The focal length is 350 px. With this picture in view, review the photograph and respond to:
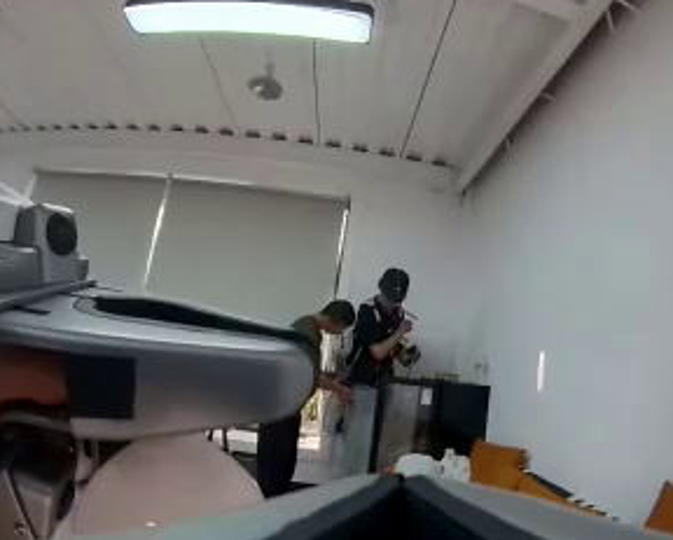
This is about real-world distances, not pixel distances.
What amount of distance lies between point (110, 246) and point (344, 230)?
2.441m

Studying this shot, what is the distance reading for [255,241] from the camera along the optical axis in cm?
346.4

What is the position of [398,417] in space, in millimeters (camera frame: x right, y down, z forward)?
(382, 943, 2108)

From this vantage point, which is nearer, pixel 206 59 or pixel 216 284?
pixel 206 59

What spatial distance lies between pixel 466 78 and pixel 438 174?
1.209 meters

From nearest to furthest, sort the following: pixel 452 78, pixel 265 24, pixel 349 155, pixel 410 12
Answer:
pixel 265 24
pixel 410 12
pixel 452 78
pixel 349 155

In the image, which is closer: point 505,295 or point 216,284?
point 505,295

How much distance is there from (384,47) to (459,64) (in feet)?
1.647

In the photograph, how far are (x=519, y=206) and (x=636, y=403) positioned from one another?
1.577 metres

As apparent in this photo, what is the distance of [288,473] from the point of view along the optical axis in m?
2.115

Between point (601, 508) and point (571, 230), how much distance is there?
1317 mm

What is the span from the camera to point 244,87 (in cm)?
267.9

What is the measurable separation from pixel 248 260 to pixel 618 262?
301.2cm

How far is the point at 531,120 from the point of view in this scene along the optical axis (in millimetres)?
2187

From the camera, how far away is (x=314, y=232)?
348.1cm

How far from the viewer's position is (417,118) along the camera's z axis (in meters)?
2.710

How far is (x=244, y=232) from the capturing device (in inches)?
137.08

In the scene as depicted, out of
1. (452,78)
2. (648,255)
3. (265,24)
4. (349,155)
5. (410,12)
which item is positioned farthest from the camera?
(349,155)

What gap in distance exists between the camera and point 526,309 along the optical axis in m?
1.895

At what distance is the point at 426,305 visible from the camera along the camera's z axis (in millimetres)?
3135

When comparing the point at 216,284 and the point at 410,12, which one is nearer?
the point at 410,12

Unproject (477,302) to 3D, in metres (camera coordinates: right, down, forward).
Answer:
(1.142, 0.258, 2.690)

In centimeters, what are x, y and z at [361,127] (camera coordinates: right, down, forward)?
(19.3, -124.6, 298.6)
